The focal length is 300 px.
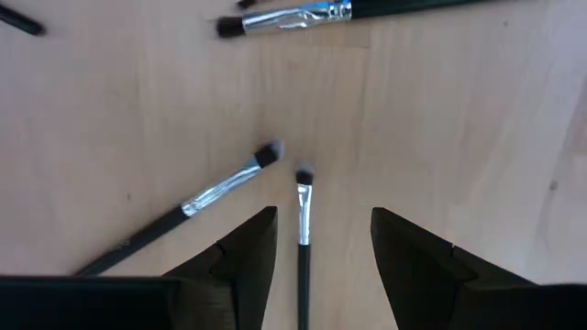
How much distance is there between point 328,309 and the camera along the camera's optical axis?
0.159 meters

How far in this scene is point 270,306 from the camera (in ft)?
0.516

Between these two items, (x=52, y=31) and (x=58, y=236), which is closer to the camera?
(x=52, y=31)

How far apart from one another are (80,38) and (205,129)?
5.9 cm

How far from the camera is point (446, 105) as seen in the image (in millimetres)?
128

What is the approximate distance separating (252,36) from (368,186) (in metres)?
0.082

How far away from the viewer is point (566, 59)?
0.403 feet

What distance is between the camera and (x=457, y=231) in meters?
0.146

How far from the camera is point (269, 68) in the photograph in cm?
12.1

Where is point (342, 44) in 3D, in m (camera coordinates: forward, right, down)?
(0.119, 0.019, -0.050)

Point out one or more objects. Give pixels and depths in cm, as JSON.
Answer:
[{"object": "thin dark-handled brush", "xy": [303, 215], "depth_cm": 13.9}]

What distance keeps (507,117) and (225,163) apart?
0.416ft

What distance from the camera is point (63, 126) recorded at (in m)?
0.126

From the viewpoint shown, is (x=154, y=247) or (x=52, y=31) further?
(x=154, y=247)

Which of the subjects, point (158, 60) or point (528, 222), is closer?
point (158, 60)

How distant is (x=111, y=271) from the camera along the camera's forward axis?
148mm

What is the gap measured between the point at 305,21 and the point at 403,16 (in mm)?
39

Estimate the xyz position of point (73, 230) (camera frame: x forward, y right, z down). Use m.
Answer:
(0.141, -0.107, 0.030)
